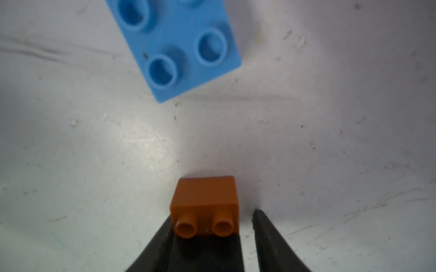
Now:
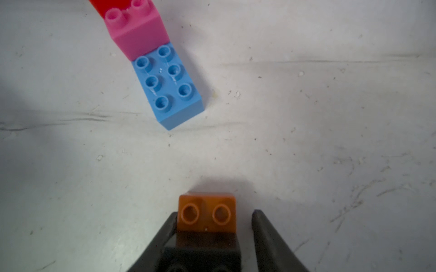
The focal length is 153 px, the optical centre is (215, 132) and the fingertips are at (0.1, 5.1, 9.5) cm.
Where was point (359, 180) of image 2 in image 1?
[399, 186]
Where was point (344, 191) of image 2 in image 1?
[375, 194]
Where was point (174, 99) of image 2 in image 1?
[188, 62]
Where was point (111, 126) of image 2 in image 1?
[73, 73]
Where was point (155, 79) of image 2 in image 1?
[143, 2]
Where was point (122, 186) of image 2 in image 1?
[117, 161]
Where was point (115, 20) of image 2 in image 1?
out of view
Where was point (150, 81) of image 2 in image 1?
[133, 6]
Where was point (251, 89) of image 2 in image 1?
[326, 35]
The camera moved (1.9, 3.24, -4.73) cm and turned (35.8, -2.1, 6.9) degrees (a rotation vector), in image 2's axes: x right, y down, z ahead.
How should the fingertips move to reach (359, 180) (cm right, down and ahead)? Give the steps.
Same point in image 1: (399, 186)
Lens distortion: small
Corrected for the turn = (399, 186) rotated by (-35.8, 2.1, -6.9) degrees = (543, 313)
Shift in x = 543 − 359 = 184 px
Pixels from centre = 543 − 215 = 328 px
Depth = (focal length × move right − pixels from centre × move ahead) ÷ shift = (153 × 1.9 − 328 × (-4.73)) ÷ 184 = (290.7 − (-1551.44)) ÷ 184 = 1842.14 ÷ 184 = 10.0 cm
Right of the camera ≈ 9.4 cm
Down from the camera ≈ 2.9 cm
From the fingertips = (right, down, depth) − fingertips = (9.4, 2.9, 10.0) − (0.1, 5.1, 9.5) = (9.3, -2.2, 0.5) cm
Would the fingertips close on that exact spot? no
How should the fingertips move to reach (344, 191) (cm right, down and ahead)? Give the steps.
Same point in image 1: (375, 194)
Lens distortion: small
Corrected for the turn = (375, 194) rotated by (-35.8, 2.1, -6.9) degrees = (520, 339)
Shift in x = 520 − 344 = 176 px
Pixels from centre = 520 − 215 = 305 px
Depth = (focal length × move right − pixels from centre × move ahead) ÷ shift = (153 × 1.9 − 305 × (-4.73)) ÷ 176 = (290.7 − (-1442.65)) ÷ 176 = 1733.35 ÷ 176 = 9.8 cm
Right of the camera ≈ 8.3 cm
Down from the camera ≈ 3.5 cm
From the fingertips = (right, down, depth) − fingertips = (8.3, 3.5, 9.8) − (0.1, 5.1, 9.5) = (8.2, -1.6, 0.3) cm
Would the fingertips close on that exact spot? no
